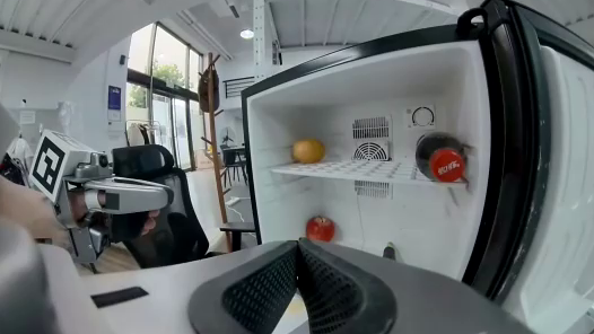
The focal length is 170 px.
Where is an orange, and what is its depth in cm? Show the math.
Location: (306, 150)
Endpoints: (291, 151), (324, 151)
Size in pixels = 324 - 291 = 33 px
Physical size ~ 7.7 cm
Distance from the camera = focal length * physical size / size in pixels = 170 * 7.7 / 33 = 39.7 cm
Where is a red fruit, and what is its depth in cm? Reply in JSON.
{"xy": [321, 228], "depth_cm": 44.8}
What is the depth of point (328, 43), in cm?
117.1
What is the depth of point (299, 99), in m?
0.35
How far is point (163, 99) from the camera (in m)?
3.69
